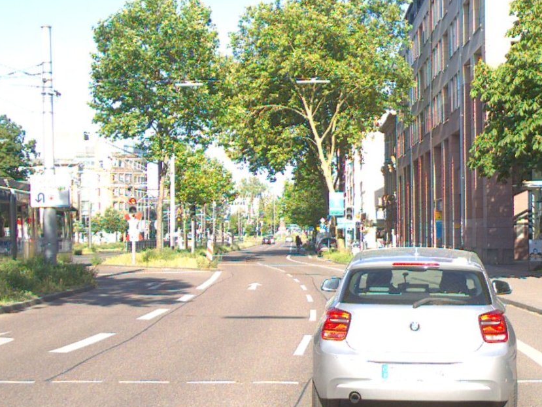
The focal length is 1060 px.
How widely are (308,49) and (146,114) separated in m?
20.1

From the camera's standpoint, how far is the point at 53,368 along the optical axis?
13.3 m

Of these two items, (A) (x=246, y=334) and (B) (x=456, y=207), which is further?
(B) (x=456, y=207)

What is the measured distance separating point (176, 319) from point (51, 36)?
1467 centimetres

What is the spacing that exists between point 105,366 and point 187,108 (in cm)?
4160

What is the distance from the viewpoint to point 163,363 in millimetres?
13685

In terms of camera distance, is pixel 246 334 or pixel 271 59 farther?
pixel 271 59

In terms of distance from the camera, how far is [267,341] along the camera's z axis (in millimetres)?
16549

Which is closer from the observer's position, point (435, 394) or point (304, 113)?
point (435, 394)

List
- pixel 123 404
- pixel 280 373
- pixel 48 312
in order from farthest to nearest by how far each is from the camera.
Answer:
pixel 48 312, pixel 280 373, pixel 123 404

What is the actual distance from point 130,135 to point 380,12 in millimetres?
27846

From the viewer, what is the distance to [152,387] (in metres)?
11.4

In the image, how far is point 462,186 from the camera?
59222 millimetres

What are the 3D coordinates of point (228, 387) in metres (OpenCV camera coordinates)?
(-0.45, 1.86, 11.39)

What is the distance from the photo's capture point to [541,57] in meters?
28.6

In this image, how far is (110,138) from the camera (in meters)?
56.2

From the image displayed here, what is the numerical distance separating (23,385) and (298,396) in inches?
121

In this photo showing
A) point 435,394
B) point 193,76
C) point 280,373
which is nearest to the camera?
point 435,394

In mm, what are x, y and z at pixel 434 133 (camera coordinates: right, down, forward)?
(11397, -4731, 73404)

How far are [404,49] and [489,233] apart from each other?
2870cm

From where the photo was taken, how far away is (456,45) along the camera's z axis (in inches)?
2419

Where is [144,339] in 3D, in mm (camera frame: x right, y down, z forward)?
(-1955, 2022, 16896)

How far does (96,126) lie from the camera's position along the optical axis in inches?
2235
